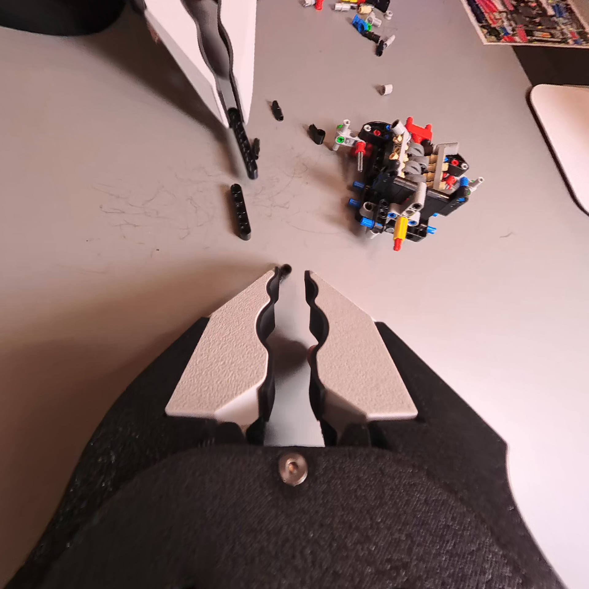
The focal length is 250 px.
Going straight from the tabletop at (446,318) to pixel (579,549) covers 6.3 inches.
The actual distance between pixel (97,351) and pixel (375,363) is close to 5.8 inches.
The tabletop at (446,318) lies at roughly 7.2 inches from the camera.
The depth at pixel (375,363) is 3.0 inches.
Pixel (304,262) appears at a camera distance of 6.8 inches.
In the depth comparison of pixel (430,110) and pixel (579,549), the closer one is pixel (579,549).
Pixel (140,269) appears at a camera distance of 6.0 inches.
